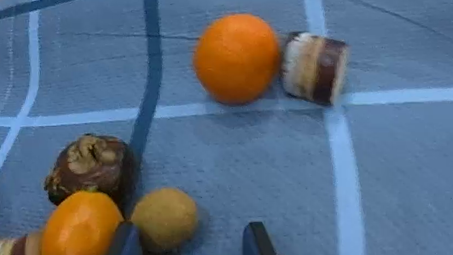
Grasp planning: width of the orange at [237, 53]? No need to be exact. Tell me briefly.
About 0.05m, judging by the image.
